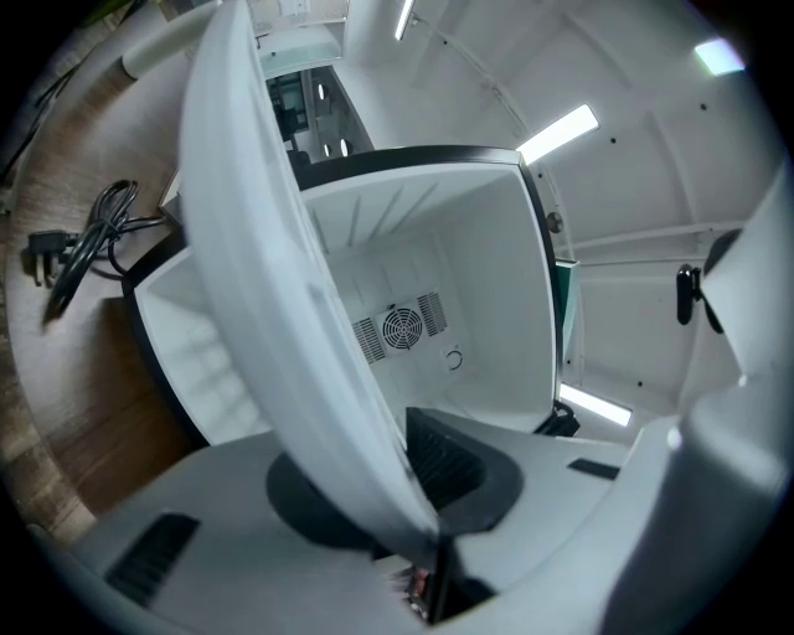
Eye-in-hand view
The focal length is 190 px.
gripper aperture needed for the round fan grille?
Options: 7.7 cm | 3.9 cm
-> 7.7 cm
